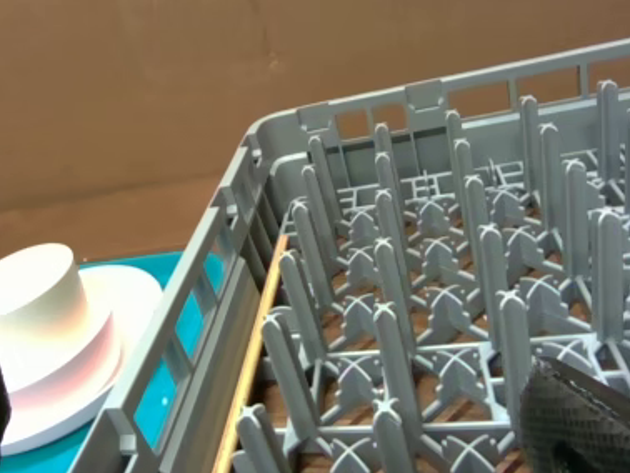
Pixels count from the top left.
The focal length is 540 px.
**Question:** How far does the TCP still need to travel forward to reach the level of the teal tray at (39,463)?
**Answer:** 15.5cm

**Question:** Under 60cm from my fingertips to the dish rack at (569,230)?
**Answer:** yes

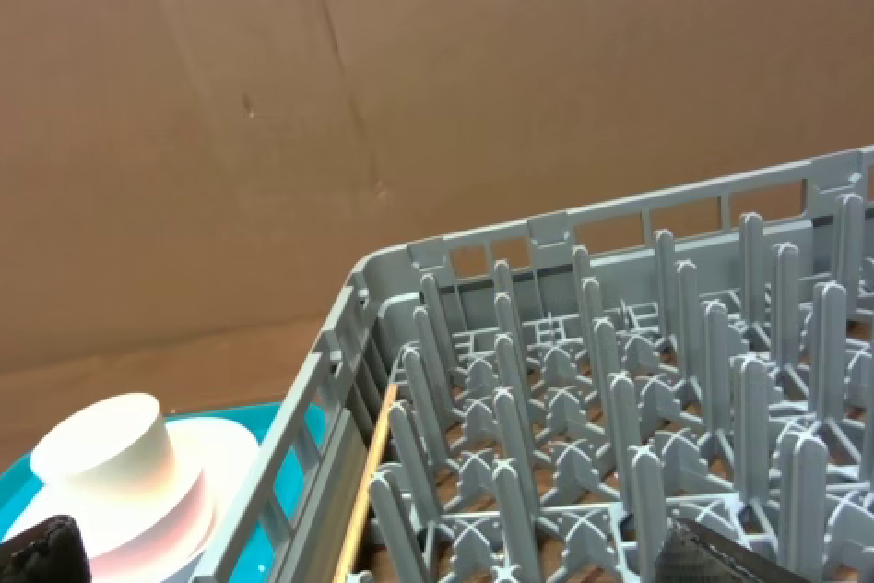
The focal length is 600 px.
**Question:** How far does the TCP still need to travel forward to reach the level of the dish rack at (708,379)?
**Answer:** 21.1cm

